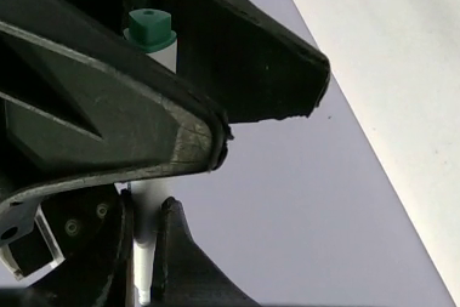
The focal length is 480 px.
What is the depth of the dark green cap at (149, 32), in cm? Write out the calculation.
Real span ≈ 1.0 cm
Endpoints: (143, 10), (155, 51)
Span in pixels = √((155 - 143)² + (51 - 10)²) = 43 px
Depth = focal length · real span / span in pixels = 480 · 1.0 / 43 = 11.2 cm
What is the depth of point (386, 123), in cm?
54.8
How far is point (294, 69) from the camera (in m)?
0.12
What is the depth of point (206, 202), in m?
0.64
